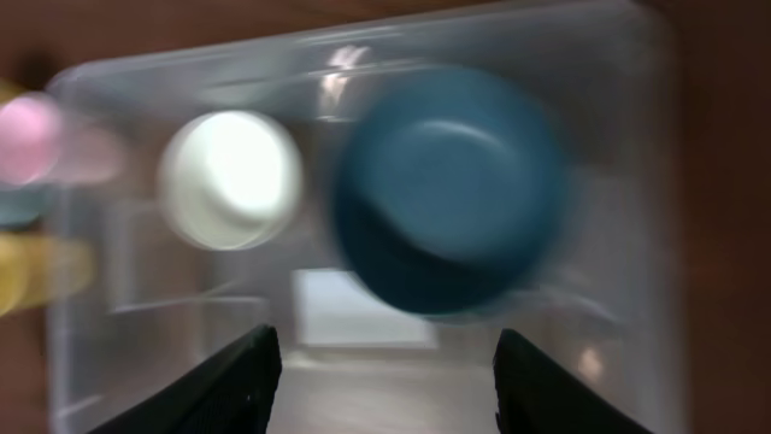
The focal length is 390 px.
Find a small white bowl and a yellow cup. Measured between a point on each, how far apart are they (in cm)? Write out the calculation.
Small white bowl: at (231, 168), depth: about 37.1 cm
Yellow cup: at (41, 258), depth: about 36.2 cm
Offset in the image plane: about 19.5 cm
Depth offset = 37.1 - 36.2 = 0.9 cm
Straight-line distance = sqrt(offset in the image plane^2 + depth offset^2) = sqrt(19.5^2 + 0.9^2) = 19.5 cm
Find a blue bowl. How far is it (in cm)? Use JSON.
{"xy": [451, 186], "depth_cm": 31.6}
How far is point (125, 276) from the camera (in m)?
0.421
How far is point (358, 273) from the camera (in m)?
0.287
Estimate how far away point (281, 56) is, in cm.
32.4
